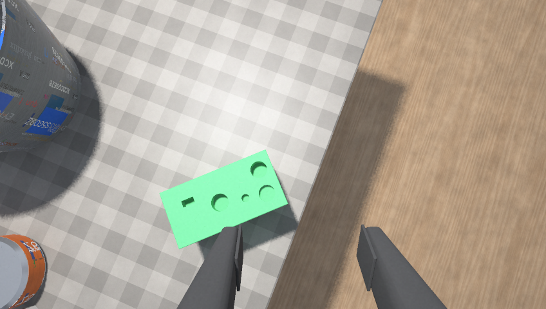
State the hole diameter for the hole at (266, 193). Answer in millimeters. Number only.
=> 16
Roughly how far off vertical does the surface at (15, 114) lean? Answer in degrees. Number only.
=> 11
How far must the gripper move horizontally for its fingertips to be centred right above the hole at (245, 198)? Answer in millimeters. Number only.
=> 48
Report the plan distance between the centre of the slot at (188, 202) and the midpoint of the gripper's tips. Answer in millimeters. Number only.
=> 102
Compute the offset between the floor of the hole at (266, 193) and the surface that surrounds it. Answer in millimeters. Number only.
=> 5
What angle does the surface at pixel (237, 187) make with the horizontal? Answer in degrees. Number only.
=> 0
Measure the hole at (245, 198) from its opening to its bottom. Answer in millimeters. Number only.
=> 6
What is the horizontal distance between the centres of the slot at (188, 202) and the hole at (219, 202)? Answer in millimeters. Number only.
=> 32
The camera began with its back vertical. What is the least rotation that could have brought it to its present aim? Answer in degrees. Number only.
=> 81
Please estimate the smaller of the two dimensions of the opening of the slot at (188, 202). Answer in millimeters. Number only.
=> 7
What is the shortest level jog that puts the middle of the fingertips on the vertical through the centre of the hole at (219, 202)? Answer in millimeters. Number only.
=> 71
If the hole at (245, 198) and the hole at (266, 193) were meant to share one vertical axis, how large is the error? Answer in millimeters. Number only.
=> 22
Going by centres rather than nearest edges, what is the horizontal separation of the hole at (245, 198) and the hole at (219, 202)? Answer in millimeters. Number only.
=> 26
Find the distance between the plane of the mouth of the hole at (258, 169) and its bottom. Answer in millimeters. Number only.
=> 11
